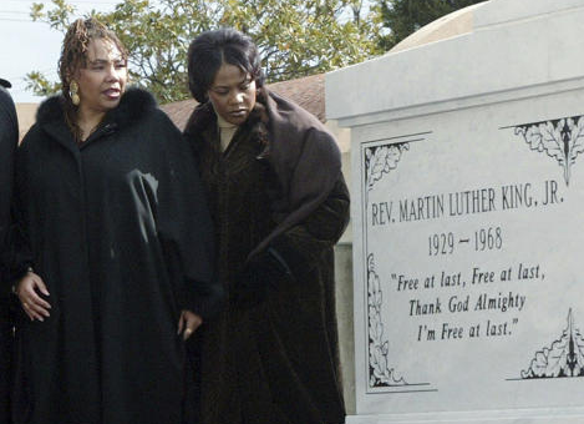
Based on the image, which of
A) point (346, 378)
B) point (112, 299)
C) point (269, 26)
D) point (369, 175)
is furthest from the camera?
point (269, 26)

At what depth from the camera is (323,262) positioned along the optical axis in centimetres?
624

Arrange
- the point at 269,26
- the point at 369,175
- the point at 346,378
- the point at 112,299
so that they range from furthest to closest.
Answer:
the point at 269,26 → the point at 346,378 → the point at 369,175 → the point at 112,299

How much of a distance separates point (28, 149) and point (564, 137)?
1.86m

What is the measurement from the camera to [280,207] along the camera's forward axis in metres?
6.15

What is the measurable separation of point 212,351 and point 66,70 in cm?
111

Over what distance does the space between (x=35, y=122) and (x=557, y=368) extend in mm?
1992

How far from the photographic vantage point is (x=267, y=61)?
29.9m

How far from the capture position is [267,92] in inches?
246

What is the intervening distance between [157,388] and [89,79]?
1070 millimetres

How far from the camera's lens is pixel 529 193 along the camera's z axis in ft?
20.1

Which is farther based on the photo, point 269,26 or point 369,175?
point 269,26

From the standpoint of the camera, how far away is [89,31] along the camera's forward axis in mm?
5768

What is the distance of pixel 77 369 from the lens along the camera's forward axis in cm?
556

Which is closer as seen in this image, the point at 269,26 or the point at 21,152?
the point at 21,152

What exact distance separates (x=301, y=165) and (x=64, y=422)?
128 centimetres

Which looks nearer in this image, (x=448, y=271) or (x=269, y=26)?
(x=448, y=271)

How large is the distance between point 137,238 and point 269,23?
2418 cm

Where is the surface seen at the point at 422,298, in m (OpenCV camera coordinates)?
(0.48, 0.32, 6.41)

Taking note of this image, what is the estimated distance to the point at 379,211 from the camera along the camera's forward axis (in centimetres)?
661

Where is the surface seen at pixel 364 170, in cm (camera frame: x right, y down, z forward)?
(28, -16, 671)

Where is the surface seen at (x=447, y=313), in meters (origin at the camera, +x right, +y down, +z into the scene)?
(0.57, 0.37, 6.33)

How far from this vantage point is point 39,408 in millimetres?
5549
